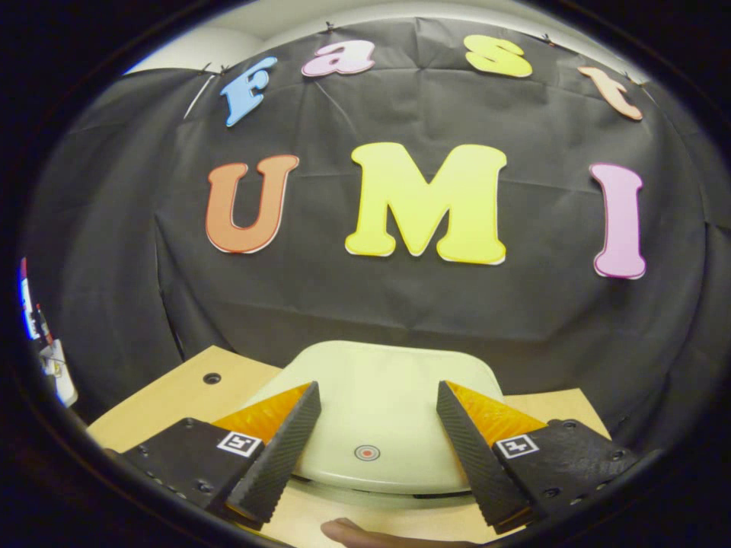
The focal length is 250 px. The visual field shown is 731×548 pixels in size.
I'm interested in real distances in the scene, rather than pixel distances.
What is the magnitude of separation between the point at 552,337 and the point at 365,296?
17.89 inches

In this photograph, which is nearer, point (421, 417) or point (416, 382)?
point (421, 417)

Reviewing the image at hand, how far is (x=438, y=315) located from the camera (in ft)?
1.675

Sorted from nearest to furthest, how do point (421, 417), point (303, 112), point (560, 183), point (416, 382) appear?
point (421, 417) < point (416, 382) < point (560, 183) < point (303, 112)

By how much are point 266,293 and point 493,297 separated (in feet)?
1.813

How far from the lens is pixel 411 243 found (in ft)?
1.650

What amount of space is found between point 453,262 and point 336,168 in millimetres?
361

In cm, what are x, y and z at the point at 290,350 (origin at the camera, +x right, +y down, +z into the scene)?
(-21.3, 24.0, 62.9)

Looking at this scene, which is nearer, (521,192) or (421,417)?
(421,417)

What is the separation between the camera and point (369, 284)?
54.6cm

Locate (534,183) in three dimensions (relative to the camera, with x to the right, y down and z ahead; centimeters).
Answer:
(34.8, -22.2, 38.8)

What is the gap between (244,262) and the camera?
60.9 centimetres

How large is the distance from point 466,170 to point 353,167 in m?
0.250

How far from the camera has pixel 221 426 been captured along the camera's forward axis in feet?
0.241

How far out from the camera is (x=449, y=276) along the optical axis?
49.2 centimetres

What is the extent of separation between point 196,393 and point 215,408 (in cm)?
9.2

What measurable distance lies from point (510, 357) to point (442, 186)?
463mm

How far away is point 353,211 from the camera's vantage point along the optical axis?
0.527m

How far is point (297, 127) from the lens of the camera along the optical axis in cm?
52.6

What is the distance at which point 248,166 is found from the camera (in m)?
0.570

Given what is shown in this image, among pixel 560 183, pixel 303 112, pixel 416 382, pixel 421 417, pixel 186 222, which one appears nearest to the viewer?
pixel 421 417

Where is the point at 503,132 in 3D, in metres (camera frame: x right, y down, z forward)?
(0.296, -0.363, 0.388)

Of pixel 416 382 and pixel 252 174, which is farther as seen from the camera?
pixel 252 174
